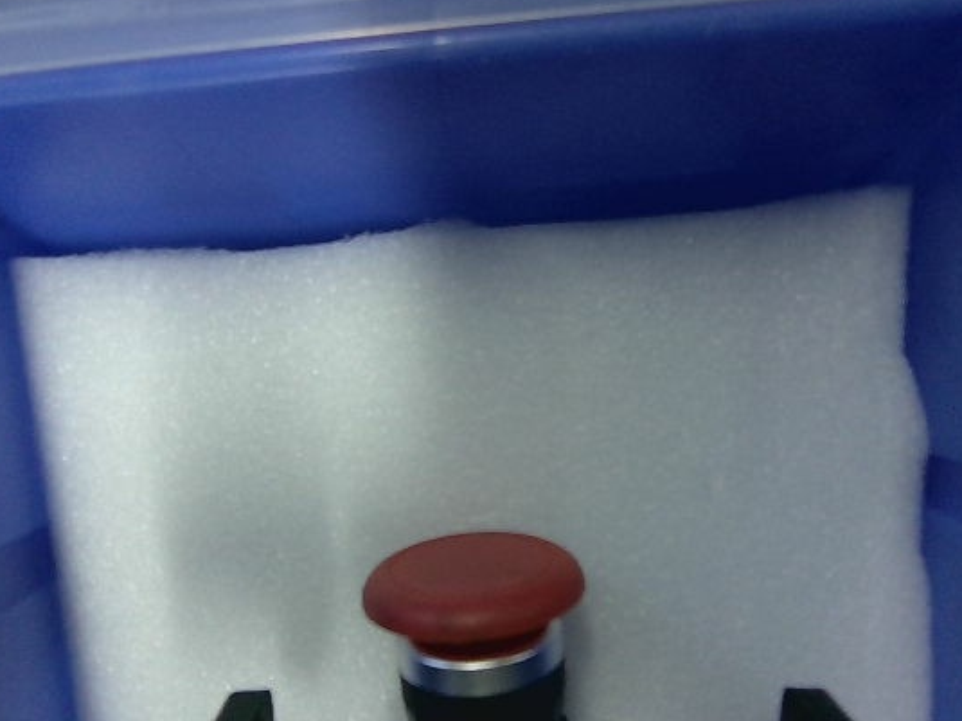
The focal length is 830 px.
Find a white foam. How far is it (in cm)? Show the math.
Position in the image: (428, 369)
Opposite edges: (63, 575), (920, 504)
Size in pixels = sqrt((920 - 63)**2 + (575 - 504)**2) = 860 px
Actual size ~ 17.1 cm
Distance from the camera = focal length * actual size / size in pixels = 830 * 17.1 / 860 = 16.5 cm
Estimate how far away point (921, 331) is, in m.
0.157
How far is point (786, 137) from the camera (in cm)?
14.5
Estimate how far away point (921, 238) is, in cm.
15.4
